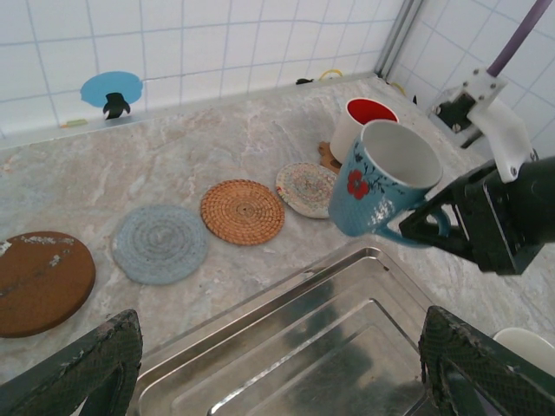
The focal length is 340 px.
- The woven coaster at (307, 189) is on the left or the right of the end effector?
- right
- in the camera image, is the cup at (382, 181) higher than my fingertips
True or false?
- true
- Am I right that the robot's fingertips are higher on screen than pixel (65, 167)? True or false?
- false
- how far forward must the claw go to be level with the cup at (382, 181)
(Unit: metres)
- ~0.189 metres
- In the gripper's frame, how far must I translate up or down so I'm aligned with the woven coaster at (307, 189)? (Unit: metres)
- down: 0.126 metres
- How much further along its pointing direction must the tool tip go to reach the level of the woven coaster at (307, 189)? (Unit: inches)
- ~14.8 inches
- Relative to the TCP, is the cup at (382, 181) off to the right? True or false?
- true
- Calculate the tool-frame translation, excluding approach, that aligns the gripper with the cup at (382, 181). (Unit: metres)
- right: 0.085 metres / down: 0.035 metres
